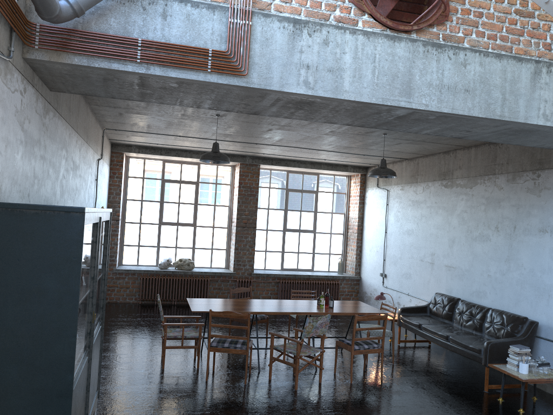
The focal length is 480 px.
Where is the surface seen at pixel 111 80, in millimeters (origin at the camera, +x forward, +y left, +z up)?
(4213, 1451, 1119)

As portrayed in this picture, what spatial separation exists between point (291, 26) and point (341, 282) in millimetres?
9914

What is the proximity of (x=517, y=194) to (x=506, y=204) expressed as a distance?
271 mm

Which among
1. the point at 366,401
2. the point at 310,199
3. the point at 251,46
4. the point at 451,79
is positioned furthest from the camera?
the point at 310,199

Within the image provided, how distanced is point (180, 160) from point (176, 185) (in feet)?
2.22

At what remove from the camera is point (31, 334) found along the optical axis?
10.6 feet

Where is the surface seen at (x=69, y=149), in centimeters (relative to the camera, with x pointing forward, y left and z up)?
(602, 260, 73)

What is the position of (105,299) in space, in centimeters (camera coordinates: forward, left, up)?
(555, 198, -106)

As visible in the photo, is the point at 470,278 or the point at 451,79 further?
the point at 470,278

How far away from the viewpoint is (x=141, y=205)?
12687 millimetres

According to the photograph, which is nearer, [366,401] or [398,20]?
[398,20]

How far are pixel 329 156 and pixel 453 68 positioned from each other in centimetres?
716

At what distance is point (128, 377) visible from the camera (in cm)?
655

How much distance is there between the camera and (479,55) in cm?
475

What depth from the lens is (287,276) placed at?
12.8 metres

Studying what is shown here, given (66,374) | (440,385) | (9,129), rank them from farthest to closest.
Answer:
1. (440,385)
2. (9,129)
3. (66,374)

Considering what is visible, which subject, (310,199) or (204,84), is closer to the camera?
(204,84)

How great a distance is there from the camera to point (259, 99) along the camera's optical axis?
4.57 meters

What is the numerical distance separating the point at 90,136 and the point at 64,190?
2.26 m

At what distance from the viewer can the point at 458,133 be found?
5609 millimetres

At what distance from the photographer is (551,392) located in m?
6.95

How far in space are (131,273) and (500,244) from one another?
27.4 ft

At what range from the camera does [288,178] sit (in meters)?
13.7
